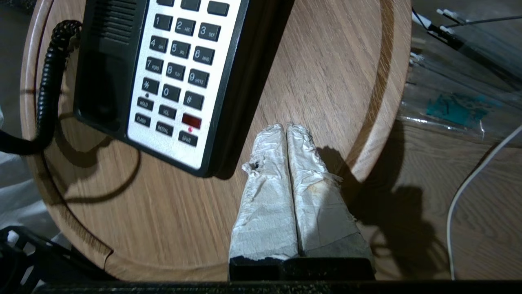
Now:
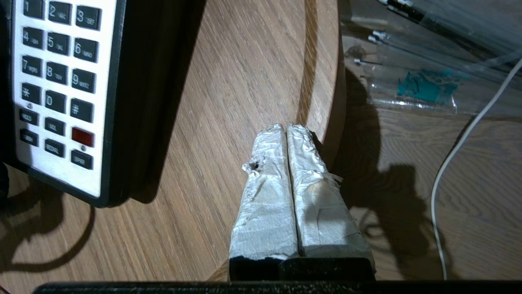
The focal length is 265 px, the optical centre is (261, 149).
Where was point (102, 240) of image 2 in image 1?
[182, 200]
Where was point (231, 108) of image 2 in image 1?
[310, 103]
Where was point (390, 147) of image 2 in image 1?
[413, 161]
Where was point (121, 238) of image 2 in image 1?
[200, 199]
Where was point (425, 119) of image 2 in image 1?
[450, 138]
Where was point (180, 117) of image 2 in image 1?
[264, 106]
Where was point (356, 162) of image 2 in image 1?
[377, 171]
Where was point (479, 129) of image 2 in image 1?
[504, 153]
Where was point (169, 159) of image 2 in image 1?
[250, 139]
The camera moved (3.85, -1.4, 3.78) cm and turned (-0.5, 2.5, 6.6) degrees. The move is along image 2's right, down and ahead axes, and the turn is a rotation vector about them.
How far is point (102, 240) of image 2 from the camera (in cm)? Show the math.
In image 1: (182, 200)
Lens distortion: small
Corrected for the turn = (182, 200) rotated by (0.5, -2.5, -6.6) degrees = (176, 208)
Shift in x = 176 - 102 = 74 px
Pixels from centre = 176 - 261 = -85 px
Depth = (focal length · move right - pixels from centre · move ahead) / shift = (265 · 3.85 - (-85) · 3.78) / 74 = (1020.25 - (-321.3)) / 74 = 1341.55 / 74 = 18.1 cm
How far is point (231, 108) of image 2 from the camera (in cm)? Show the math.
In image 1: (310, 103)
Lens distortion: small
Corrected for the turn = (310, 103) rotated by (0.5, -2.5, -6.6) degrees = (293, 96)
Shift in x = 293 - 231 = 62 px
Pixels from centre = 293 - 261 = 32 px
Depth = (focal length · move right - pixels from centre · move ahead) / shift = (265 · 3.85 - 32 · 3.78) / 62 = (1020.25 - 120.96) / 62 = 899.29 / 62 = 14.5 cm
